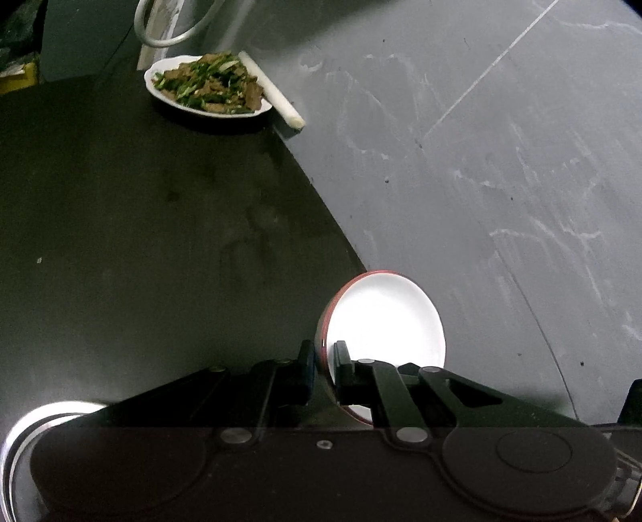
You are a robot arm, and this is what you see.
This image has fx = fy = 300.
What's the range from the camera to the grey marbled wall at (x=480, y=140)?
9 inches or so.
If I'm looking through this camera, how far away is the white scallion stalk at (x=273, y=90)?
It's about 15 inches away.
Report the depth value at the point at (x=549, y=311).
I'd say 9 inches.
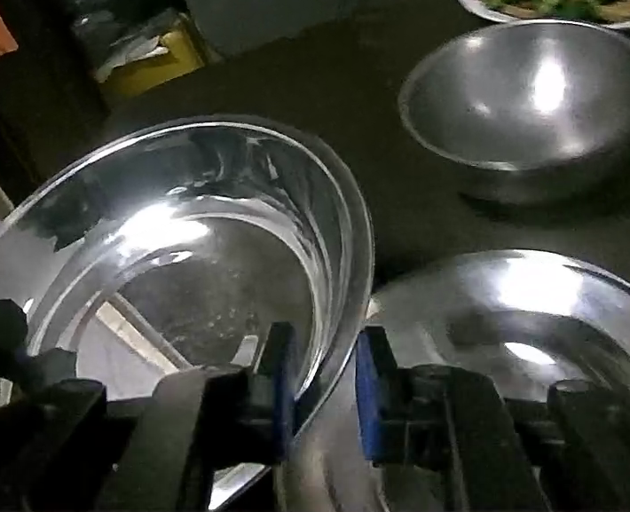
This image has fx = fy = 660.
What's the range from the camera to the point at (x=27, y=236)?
9 inches or so.
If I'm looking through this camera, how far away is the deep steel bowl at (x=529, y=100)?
It's about 13 inches away.
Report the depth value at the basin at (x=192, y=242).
I'd say 9 inches.
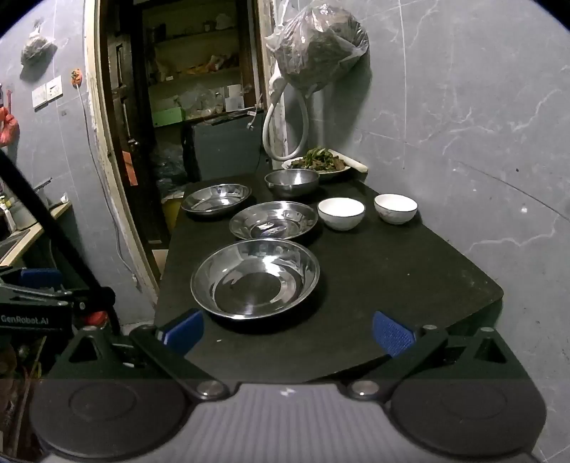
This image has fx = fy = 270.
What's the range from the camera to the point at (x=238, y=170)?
55 inches or so.
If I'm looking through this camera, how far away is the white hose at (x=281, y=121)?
It's about 39 inches away.
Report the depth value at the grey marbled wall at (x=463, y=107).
I'd say 12 inches.
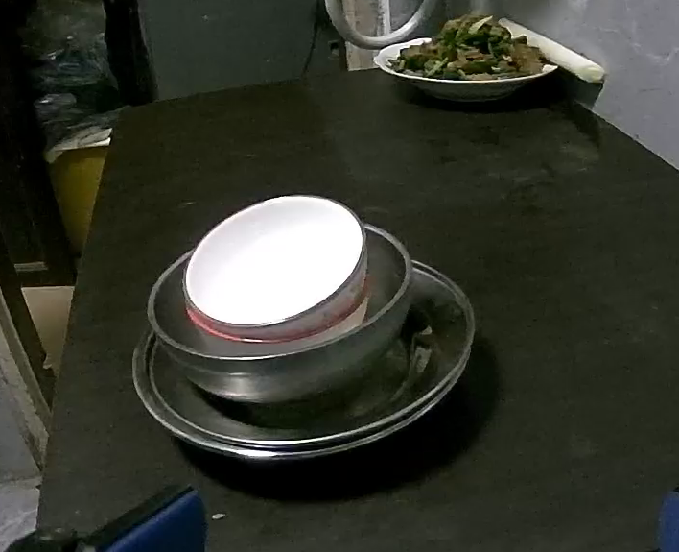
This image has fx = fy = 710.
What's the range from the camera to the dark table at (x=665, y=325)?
15 inches or so.
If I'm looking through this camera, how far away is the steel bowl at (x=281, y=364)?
It's about 11 inches away.
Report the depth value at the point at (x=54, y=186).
I'd say 76 inches.
